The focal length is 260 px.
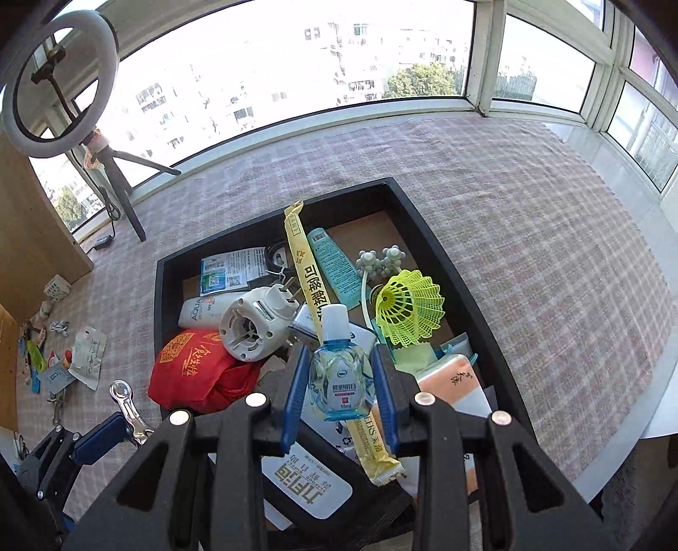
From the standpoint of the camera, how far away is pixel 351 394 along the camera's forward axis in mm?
104

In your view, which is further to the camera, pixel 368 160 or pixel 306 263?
pixel 368 160

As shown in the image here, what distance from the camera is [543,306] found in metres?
0.25

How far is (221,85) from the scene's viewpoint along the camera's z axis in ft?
1.12

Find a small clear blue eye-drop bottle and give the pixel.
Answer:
[339,373]

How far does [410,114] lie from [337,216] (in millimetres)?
363

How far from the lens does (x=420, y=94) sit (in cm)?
46.9

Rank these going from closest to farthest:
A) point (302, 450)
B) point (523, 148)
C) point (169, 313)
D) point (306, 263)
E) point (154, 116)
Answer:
point (302, 450) < point (306, 263) < point (169, 313) < point (154, 116) < point (523, 148)

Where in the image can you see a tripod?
(114, 182)

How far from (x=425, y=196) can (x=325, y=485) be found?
1.172 ft

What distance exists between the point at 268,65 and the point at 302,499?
597 mm

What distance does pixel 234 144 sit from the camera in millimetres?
440

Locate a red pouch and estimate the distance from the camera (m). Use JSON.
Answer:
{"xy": [190, 368], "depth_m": 0.181}

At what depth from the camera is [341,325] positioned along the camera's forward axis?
116 millimetres

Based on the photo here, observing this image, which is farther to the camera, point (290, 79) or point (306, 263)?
point (290, 79)

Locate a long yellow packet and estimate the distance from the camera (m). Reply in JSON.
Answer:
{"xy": [309, 279], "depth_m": 0.203}

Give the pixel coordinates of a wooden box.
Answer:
(29,228)

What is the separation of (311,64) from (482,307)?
499 millimetres

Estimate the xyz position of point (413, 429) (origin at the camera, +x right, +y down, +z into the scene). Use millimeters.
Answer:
(23, 45, 69)

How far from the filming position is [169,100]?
1.041 feet

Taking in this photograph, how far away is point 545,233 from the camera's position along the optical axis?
0.30 m

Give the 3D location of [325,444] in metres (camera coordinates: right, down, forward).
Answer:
(-0.011, 0.117, 0.163)

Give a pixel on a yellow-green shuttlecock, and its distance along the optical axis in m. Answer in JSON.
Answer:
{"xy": [407, 309], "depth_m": 0.202}
